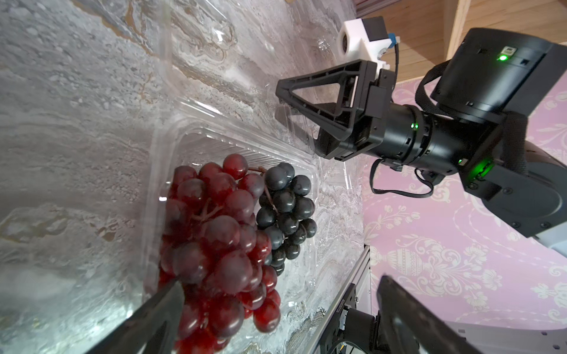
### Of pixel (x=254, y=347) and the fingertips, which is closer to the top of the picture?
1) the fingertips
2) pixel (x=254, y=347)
1) the fingertips

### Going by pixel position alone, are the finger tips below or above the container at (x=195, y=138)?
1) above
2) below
2) below

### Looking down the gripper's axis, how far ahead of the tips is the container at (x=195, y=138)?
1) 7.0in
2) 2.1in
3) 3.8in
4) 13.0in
3) 3.8in

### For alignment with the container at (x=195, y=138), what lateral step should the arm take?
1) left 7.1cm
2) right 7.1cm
1) left 7.1cm

